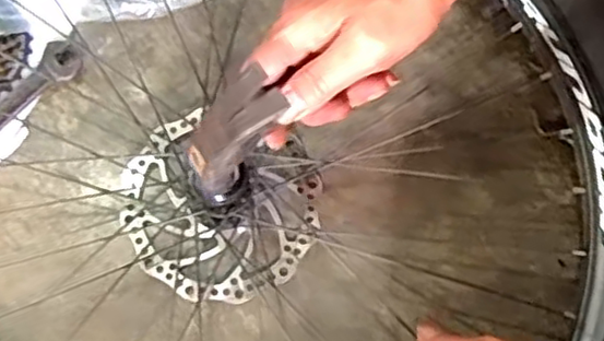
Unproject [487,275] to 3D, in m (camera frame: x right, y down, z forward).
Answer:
(0.142, 0.081, 0.556)

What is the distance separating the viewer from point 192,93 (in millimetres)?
589

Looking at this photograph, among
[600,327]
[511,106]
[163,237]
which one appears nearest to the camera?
[600,327]

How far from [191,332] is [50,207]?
0.147 metres

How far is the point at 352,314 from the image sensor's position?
54.4 centimetres

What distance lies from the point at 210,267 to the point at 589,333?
26.8 centimetres

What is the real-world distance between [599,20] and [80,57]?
1.328 feet

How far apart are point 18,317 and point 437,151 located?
0.346 m

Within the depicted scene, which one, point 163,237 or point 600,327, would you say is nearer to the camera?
point 600,327

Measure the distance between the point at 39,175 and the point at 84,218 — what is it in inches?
1.98

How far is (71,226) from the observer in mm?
548

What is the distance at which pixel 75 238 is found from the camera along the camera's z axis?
54.6cm

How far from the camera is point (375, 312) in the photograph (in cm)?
54.6

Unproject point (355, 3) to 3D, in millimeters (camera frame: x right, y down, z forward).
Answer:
(28, -88, 384)

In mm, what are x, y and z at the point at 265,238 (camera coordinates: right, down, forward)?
(-27, 52, 547)

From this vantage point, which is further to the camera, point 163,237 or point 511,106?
point 511,106

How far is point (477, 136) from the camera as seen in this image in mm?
591

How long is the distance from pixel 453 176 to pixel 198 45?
9.20 inches

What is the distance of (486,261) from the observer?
0.560 metres

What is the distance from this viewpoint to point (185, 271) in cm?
53.6

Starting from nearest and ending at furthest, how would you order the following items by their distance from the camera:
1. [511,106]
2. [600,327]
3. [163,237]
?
[600,327] < [163,237] < [511,106]

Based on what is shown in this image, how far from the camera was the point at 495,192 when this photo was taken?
0.579m
